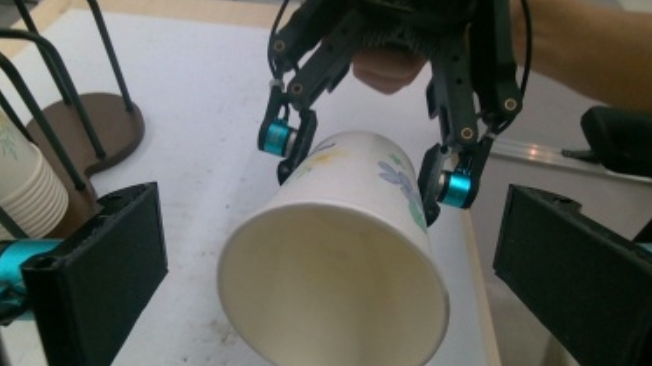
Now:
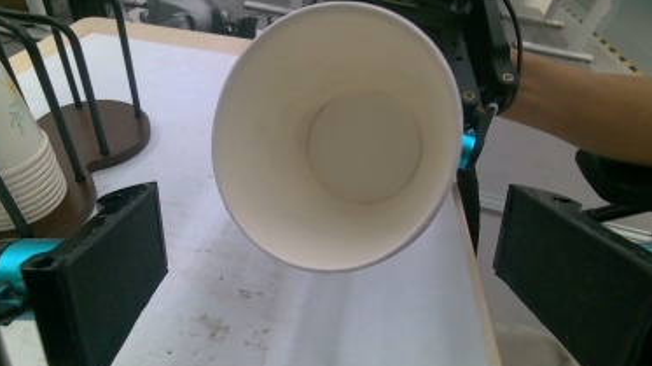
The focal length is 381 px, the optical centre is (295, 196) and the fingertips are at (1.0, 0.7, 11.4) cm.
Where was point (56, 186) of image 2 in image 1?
[57, 201]
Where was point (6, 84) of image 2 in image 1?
out of view
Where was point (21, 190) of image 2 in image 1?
[22, 213]
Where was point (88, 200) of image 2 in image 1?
[91, 209]
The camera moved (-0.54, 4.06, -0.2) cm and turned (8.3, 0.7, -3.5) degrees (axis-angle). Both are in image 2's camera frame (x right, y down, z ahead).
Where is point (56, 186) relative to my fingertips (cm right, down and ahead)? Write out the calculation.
Match in image 1: (57, 201)
Lens distortion: small
Without the rotation = (57, 201) rotated by (-8.3, -0.7, 3.5) degrees = (47, 242)
Disparity in y = 242 − 186 = 56 px
Pixels from centre = 242 − 196 = 46 px
Depth = (focal length × move down − pixels from centre × move ahead) ÷ disparity = (381 × 4.06 − 46 × (-0.2)) ÷ 56 = (1546.86 − (-9.2)) ÷ 56 = 1556.06 ÷ 56 = 27.8 cm
Right of the camera ≈ -17.6 cm
Down from the camera ≈ -0.7 cm
From the fingertips = (right, down, depth) − fingertips = (-17.6, -0.7, 27.8) − (1.0, 0.7, 11.4) = (-18.6, -1.4, 16.4) cm
Between the fingers? no
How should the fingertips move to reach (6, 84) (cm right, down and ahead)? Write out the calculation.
Match in image 1: out of view, so can't triangulate
Depth by eye ≈ 22.9 cm
Right of the camera ≈ -17.6 cm
Down from the camera ≈ -6.8 cm
From the fingertips = (right, down, depth) − fingertips = (-17.6, -6.8, 22.9) − (1.0, 0.7, 11.4) = (-18.6, -7.5, 11.5) cm
Between the fingers? no
